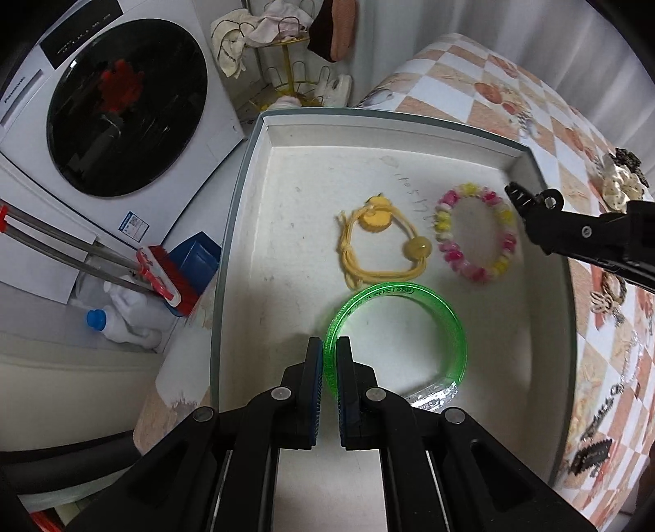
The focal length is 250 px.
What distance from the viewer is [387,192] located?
0.159 metres

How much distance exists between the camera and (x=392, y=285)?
13.9cm

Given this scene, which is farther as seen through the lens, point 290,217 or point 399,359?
point 290,217

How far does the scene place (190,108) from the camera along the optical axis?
0.541m

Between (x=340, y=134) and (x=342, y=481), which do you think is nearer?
(x=342, y=481)

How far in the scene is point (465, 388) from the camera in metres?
0.127

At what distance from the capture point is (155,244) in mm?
720

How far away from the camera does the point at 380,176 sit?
0.532ft

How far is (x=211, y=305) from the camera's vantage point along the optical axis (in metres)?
0.154

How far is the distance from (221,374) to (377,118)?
180mm

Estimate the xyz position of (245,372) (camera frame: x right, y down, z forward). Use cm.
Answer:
(-4.9, 5.3, 13.3)

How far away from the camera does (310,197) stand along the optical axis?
0.160 m

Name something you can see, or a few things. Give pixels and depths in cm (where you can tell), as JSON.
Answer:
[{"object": "green bangle", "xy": [396, 332]}, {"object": "box", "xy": [246, 197], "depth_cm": 13.8}]

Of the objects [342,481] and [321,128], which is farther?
[321,128]

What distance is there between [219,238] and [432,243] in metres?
0.789

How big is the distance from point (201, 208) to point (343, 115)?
83.7 cm

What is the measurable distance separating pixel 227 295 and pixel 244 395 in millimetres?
60

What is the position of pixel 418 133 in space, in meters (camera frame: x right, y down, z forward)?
(0.063, -0.105, 0.153)
